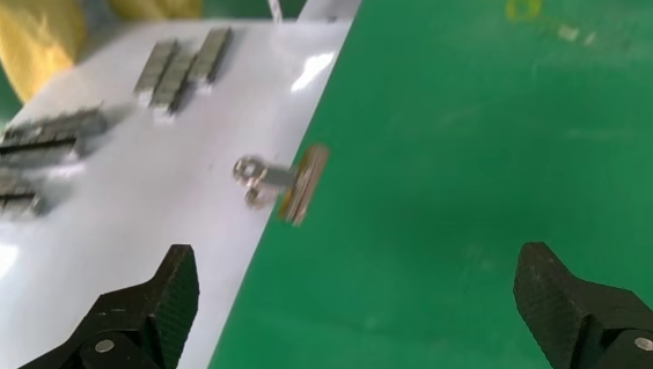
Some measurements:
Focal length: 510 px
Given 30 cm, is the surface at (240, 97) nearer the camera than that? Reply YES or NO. NO
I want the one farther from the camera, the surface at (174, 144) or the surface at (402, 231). The surface at (174, 144)
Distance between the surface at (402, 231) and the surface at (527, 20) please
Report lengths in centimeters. About 28.0 cm
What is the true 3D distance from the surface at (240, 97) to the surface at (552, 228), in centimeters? About 43.1 cm
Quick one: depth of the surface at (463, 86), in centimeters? About 43.7 cm
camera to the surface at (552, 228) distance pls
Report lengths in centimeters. About 32.9 cm
